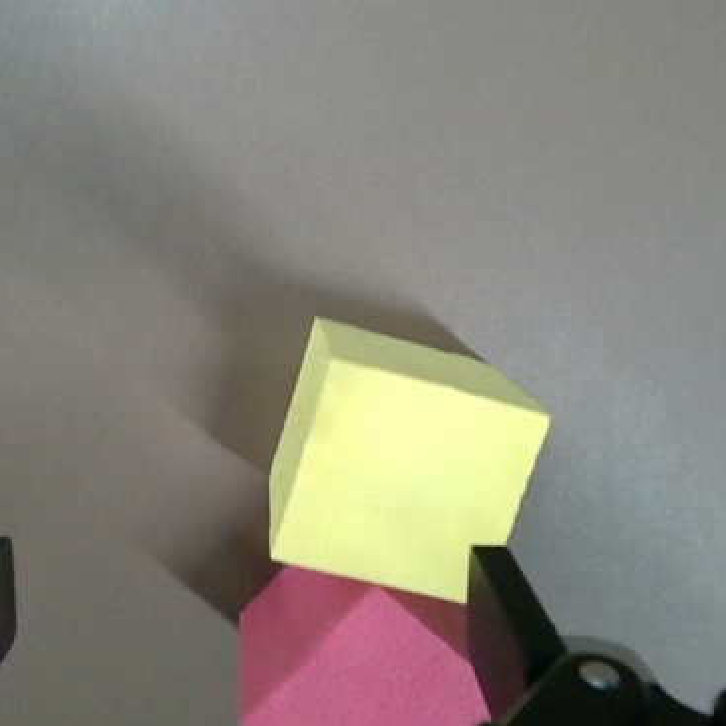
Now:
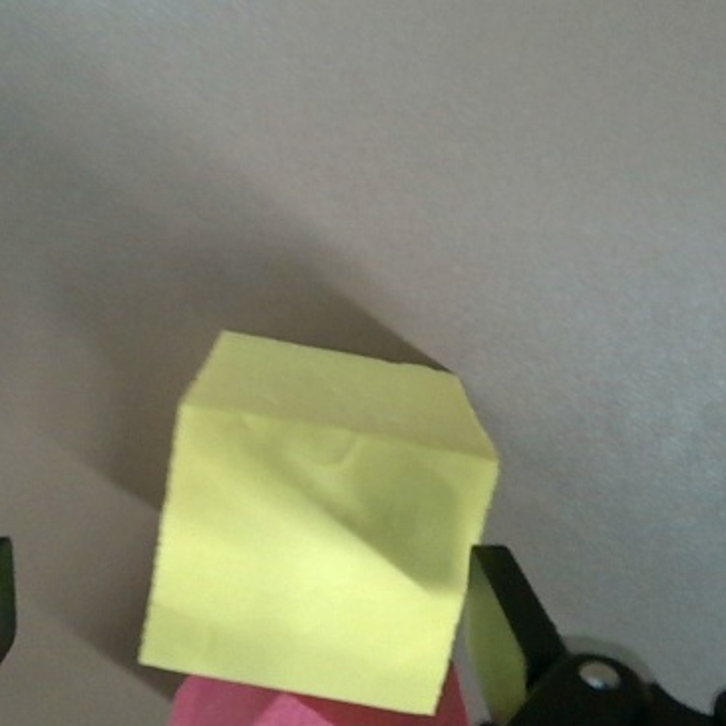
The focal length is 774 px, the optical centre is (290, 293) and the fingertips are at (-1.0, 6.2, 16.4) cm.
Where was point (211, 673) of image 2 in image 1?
[323, 566]
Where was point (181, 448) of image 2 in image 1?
[325, 387]
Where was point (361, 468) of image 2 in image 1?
[451, 415]
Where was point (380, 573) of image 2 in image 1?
[457, 496]
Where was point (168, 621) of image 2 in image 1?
[295, 525]
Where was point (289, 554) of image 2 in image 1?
[391, 478]
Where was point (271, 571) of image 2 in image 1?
[376, 490]
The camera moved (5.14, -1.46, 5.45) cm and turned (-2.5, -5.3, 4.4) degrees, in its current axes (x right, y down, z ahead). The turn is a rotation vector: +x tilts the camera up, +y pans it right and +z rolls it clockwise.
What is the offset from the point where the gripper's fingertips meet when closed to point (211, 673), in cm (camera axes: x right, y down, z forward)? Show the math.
In image 1: (323, 566)
Lens distortion: small
Without the rotation = (323, 566) rotated by (2.5, 5.3, -4.4) degrees = (414, 525)
Shift in x = 414 − 211 = 203 px
Pixels from centre = 414 − 290 = 124 px
Depth = (focal length × move right − pixels from centre × move ahead) ÷ shift = (774 × 5.14 − 124 × 5.45) ÷ 203 = (3978.36 − 675.8) ÷ 203 = 3302.56 ÷ 203 = 16.3 cm
Right of the camera = (x − centre x) × depth ÷ focal length = (211 − 290) × 16.3 ÷ 774 = -1.7 cm
Down from the camera = (y − centre y) × depth ÷ focal length = (673 − 293) × 16.3 ÷ 774 = 8.0 cm
From the fingertips = (right, down, depth) − fingertips = (-1.7, 8.0, 16.3) − (-1.0, 6.2, 16.4) = (-0.7, 1.8, -0.1) cm
Would the fingertips close on that exact spot? no
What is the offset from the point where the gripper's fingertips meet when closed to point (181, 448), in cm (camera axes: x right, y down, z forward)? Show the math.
In image 1: (325, 387)
Lens distortion: small
Without the rotation = (325, 387) rotated by (2.5, 5.3, -4.4) degrees = (403, 348)
Shift in x = 403 − 181 = 222 px
Pixels from centre = 403 − 290 = 113 px
Depth = (focal length × move right − pixels from centre × move ahead) ÷ shift = (774 × 5.14 − 113 × 5.45) ÷ 222 = (3978.36 − 615.85) ÷ 222 = 3362.51 ÷ 222 = 15.1 cm
Right of the camera = (x − centre x) × depth ÷ focal length = (181 − 290) × 15.1 ÷ 774 = -2.1 cm
Down from the camera = (y − centre y) × depth ÷ focal length = (448 − 293) × 15.1 ÷ 774 = 3.0 cm
From the fingertips = (right, down, depth) − fingertips = (-2.1, 3.0, 15.1) − (-1.0, 6.2, 16.4) = (-1.1, -3.2, -1.3) cm
Would the fingertips close on that exact spot? no
